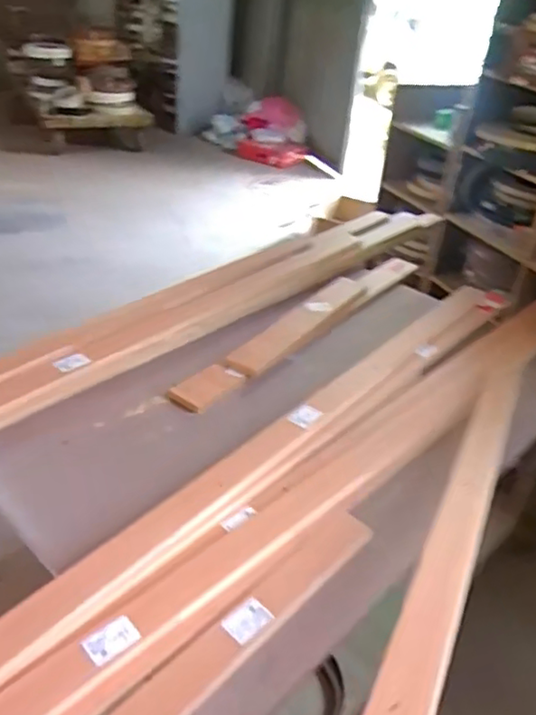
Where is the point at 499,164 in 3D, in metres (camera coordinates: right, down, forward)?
(0.855, -0.712, 2.316)

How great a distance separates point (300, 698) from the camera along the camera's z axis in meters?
1.238

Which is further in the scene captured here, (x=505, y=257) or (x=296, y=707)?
(x=505, y=257)

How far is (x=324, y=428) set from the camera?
1.168 meters

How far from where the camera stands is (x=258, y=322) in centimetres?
150.7

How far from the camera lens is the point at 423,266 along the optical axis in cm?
257.3

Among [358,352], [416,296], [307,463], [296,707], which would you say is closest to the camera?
[307,463]

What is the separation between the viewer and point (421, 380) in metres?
1.346

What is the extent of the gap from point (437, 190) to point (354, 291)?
118.8 centimetres

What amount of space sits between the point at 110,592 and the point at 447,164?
217.3cm

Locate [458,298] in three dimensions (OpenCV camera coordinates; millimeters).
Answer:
(492, -153, 1637)

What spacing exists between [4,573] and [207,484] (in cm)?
72.7

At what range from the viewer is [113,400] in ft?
4.135

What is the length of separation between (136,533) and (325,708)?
1.992 ft

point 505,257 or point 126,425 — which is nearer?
point 126,425

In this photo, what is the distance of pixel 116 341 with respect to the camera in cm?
128.5

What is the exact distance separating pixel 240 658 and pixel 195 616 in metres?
0.080

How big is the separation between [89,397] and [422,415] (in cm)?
65.0

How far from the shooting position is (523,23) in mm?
1954

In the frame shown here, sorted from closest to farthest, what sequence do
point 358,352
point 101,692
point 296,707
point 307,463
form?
1. point 101,692
2. point 307,463
3. point 296,707
4. point 358,352

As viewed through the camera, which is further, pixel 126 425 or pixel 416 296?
pixel 416 296

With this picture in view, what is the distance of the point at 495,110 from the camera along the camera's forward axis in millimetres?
2231

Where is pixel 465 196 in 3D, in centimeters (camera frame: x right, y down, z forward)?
(79.5, -64.7, 252.7)
